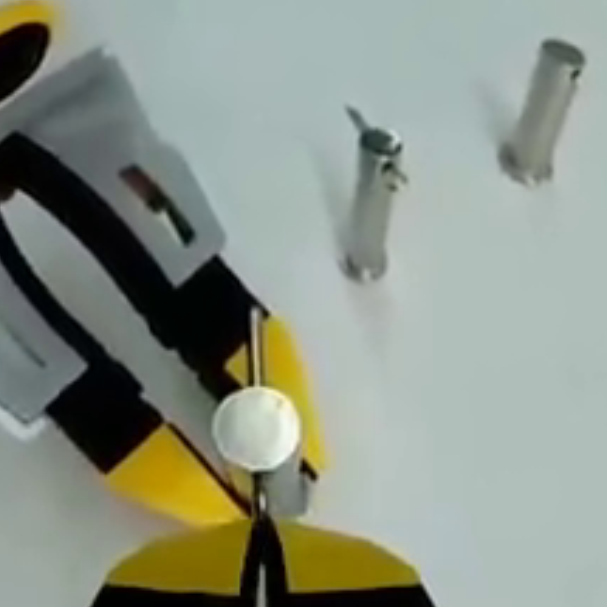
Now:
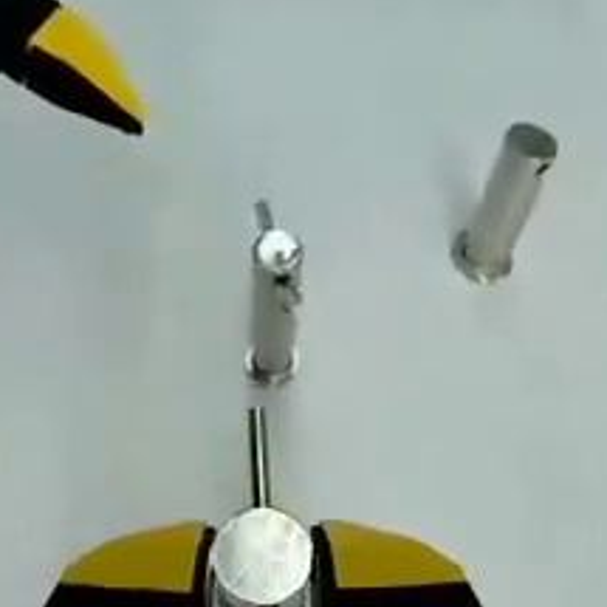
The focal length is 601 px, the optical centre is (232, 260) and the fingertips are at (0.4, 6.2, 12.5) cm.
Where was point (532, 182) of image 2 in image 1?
[566, 88]
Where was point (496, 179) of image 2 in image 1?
[535, 88]
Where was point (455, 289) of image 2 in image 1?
[507, 191]
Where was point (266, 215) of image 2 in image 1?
[357, 122]
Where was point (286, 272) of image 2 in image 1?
[391, 159]
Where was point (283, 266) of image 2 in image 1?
[389, 153]
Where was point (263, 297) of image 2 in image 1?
[364, 191]
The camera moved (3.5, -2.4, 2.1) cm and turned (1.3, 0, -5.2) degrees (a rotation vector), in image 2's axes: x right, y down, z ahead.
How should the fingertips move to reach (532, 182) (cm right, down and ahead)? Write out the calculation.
Match in image 1: (566, 88)
Lens distortion: too large to triangulate
Estimated depth ≈ 18.4 cm
Right of the camera ≈ 10.1 cm
Down from the camera ≈ -2.7 cm
Offset = (right, down, depth) - fingertips = (10.1, -2.7, 18.4) - (0.4, 6.2, 12.5) = (9.7, -8.9, 5.9) cm
Between the fingers? no
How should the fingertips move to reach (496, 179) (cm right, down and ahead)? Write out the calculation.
Match in image 1: (535, 88)
Lens distortion: too large to triangulate
Estimated depth ≈ 19.5 cm
Right of the camera ≈ 9.2 cm
Down from the camera ≈ -2.8 cm
Offset = (right, down, depth) - fingertips = (9.2, -2.8, 19.5) - (0.4, 6.2, 12.5) = (8.8, -9.0, 7.0) cm
Between the fingers? no
